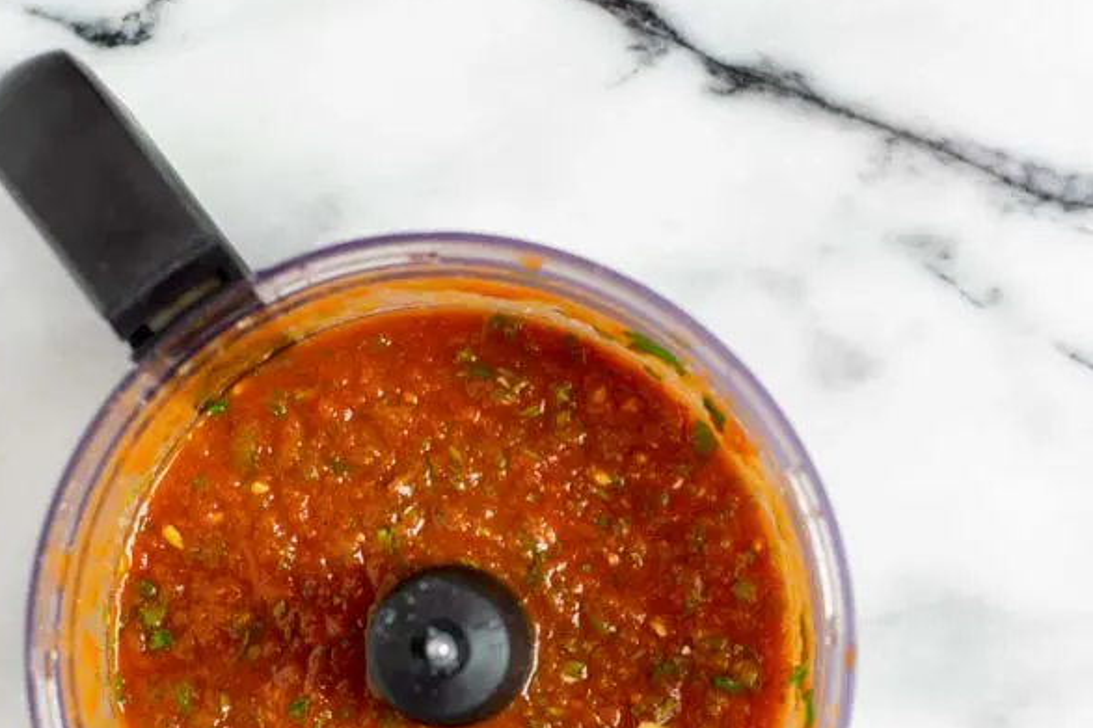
If I'm looking through this camera, how far away is the handle grip at pixel x=103, y=196 in meters? -> 0.550 meters
Not the pixel distance, the real one: how far is the handle grip at pixel x=103, y=196 from pixel x=285, y=516 in meters? -> 0.084 meters
What's the camera's distance to pixel x=751, y=460 in meters? -> 0.596 meters
I need to know: is pixel x=874, y=257 over 0.45 meters from the camera? Return a boolean. -> true
What's the length of the vector from pixel x=874, y=257 to pixel x=751, y=460 in meters? -> 0.066 meters
Pixel x=769, y=257 — depth in meters? -> 0.625 meters
the depth at pixel x=285, y=516 in meters? -> 0.593 meters
